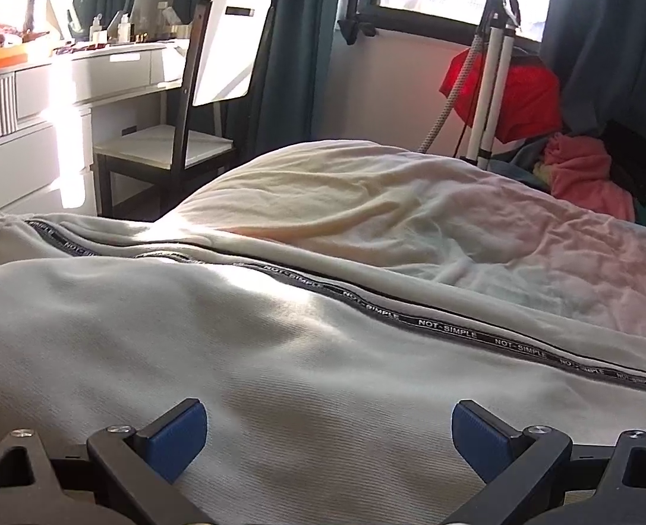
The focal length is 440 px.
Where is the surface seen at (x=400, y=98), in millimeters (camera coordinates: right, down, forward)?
(311, -671, 1700)

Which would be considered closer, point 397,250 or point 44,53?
point 397,250

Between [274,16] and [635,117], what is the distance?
147.5cm

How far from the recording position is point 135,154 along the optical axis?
1.37 metres

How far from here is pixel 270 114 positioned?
1787 millimetres

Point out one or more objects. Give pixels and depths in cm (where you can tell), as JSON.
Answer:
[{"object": "bed", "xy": [445, 217], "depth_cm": 52.7}, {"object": "trousers", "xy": [266, 361]}]

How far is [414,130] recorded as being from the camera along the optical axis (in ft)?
5.67

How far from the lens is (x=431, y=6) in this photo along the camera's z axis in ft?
5.19

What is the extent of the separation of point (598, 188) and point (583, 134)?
0.945 ft

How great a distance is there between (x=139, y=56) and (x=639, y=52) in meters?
1.74

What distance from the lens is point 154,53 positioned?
4.015ft

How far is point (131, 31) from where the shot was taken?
142.4cm

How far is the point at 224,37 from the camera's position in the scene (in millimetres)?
1165

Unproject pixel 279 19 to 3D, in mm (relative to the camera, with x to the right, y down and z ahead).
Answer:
(-181, -991, 1609)

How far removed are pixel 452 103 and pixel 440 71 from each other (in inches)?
19.82

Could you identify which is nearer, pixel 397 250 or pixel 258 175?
pixel 397 250

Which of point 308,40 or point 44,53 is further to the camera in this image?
point 308,40

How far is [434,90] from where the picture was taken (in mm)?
1635
